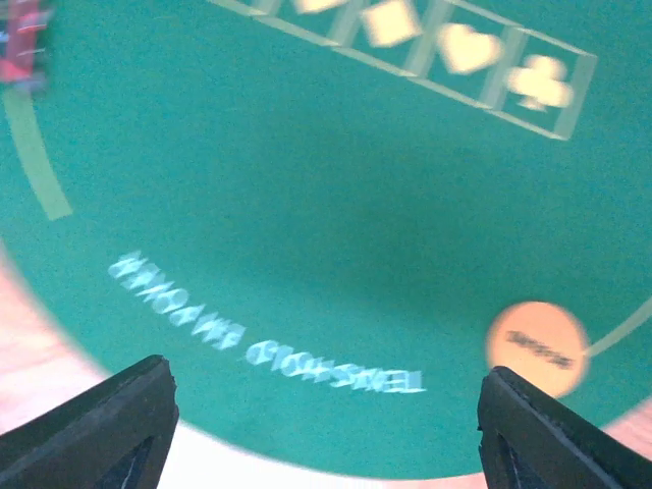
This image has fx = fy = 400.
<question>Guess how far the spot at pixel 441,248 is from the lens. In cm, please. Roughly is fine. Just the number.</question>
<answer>21</answer>
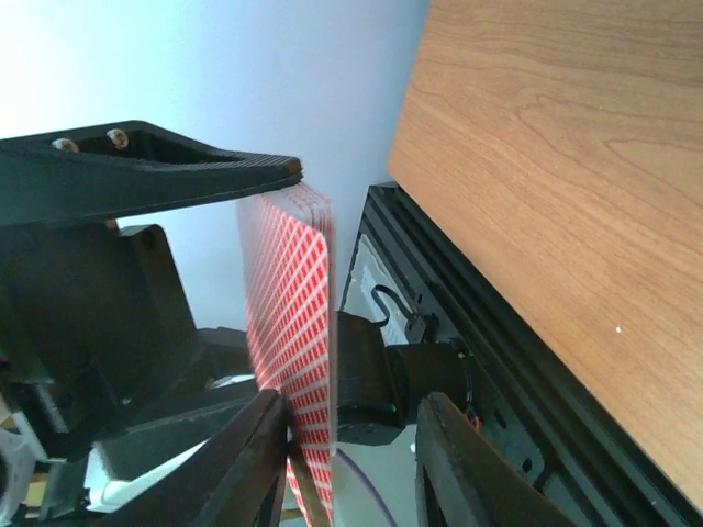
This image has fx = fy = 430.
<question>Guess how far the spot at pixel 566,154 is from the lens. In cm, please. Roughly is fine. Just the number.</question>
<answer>26</answer>
